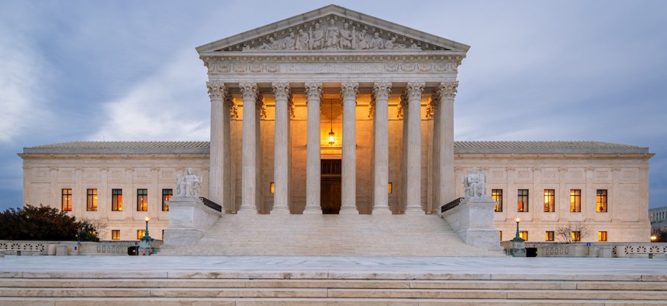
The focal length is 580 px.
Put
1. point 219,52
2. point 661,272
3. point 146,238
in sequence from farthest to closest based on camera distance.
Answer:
point 219,52, point 146,238, point 661,272

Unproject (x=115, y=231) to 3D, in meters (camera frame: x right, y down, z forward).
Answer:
(-20.10, 7.20, 53.50)

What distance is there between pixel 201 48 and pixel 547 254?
94.8ft

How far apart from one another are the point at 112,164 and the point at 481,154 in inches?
1361

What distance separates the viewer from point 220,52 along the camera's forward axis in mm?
44688

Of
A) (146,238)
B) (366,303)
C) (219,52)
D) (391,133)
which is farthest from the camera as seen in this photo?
(391,133)

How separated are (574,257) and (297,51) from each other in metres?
24.5

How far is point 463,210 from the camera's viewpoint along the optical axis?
123 feet

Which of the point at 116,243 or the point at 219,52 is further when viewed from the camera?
the point at 219,52

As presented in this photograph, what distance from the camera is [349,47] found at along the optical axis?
148 ft

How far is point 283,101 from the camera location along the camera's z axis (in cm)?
4531

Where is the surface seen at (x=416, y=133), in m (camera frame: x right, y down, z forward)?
(6.43, -1.48, 45.06)

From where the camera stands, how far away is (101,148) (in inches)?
2151

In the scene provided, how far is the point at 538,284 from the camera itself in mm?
14391

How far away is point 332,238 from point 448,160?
13028 millimetres

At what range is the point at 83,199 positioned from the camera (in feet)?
177

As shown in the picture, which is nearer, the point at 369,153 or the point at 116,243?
the point at 116,243

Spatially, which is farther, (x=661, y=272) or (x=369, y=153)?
(x=369, y=153)

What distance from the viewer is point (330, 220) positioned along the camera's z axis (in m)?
42.0

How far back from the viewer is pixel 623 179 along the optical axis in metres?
53.8

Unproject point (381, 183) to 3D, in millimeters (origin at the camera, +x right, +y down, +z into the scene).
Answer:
(3730, 2357, 44562)

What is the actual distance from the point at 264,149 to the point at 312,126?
9250mm

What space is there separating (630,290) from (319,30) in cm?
3490
